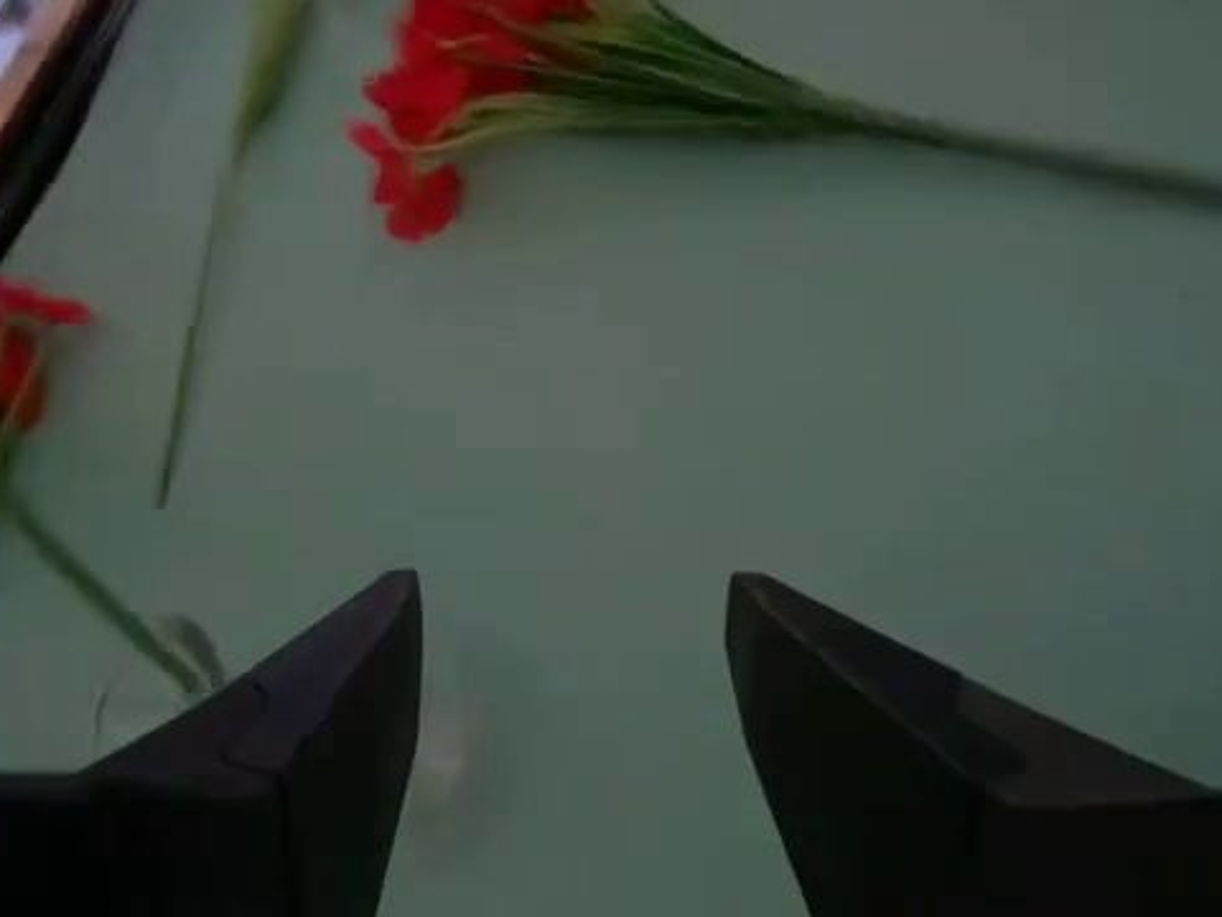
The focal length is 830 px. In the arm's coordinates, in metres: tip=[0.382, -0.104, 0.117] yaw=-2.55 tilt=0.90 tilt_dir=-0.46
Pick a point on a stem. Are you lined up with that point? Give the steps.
Stem: at (1149, 179)
Where the gripper would land if lowered straight down: (808, 695)
Offset right in the image ~ 0.099 m
Offset up in the image ~ 0.121 m
Image right, in the arm's axes = (cos(yaw), sin(yaw)) = (cos(-2.55), sin(-2.55)) = (-0.830, -0.558)
Image up, in the arm's axes = (-sin(yaw), cos(yaw)) = (0.558, -0.830)
Move = offset right * image right + offset up * image up = 0.099 * (-0.830, -0.558) + 0.121 * (0.558, -0.830) = (-0.015, -0.156) m
Target = tip + move = (0.382, -0.104) + (-0.015, -0.156) = (0.367, -0.260) m
Length of the move = sqrt((-0.015)**2 + (-0.156)**2) = 0.157 m
Lined up (within 0.02 m)? 0.157 >= 0.02, so no
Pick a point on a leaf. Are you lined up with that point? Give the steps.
Leaf: at (273, 77)
Where the gripper would land if lowered straight down: (808, 695)
Offset right in the image ~ -0.212 m
Offset up in the image ~ 0.305 m
Image right, in the arm's axes = (cos(yaw), sin(yaw)) = (cos(-2.55), sin(-2.55)) = (-0.830, -0.558)
Image up, in the arm's axes = (-sin(yaw), cos(yaw)) = (0.558, -0.830)
Move = offset right * image right + offset up * image up = -0.212 * (-0.830, -0.558) + 0.305 * (0.558, -0.830) = (0.346, -0.135) m
Target = tip + move = (0.382, -0.104) + (0.346, -0.135) = (0.728, -0.239) m
Length of the move = sqrt(0.346**2 + (-0.135)**2) = 0.371 m
Lined up (within 0.02 m)? 0.371 >= 0.02, so no
